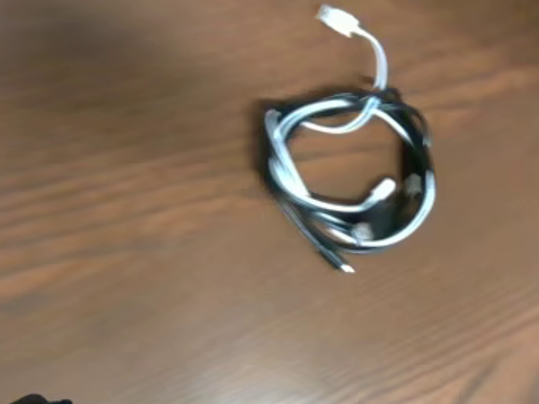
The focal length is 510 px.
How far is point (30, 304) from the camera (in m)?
0.308
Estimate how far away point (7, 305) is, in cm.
30.4
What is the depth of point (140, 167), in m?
0.336
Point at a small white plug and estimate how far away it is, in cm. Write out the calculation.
Pixel: (344, 24)
Opposite edges: (319, 10), (357, 29)
Apparent span = √((357 − 319)² + (29 − 10)²) = 42 px
Actual span ≈ 3.2 cm
Depth = focal length × actual span ÷ apparent span = 510 × 3.2 ÷ 42 = 38.9 cm
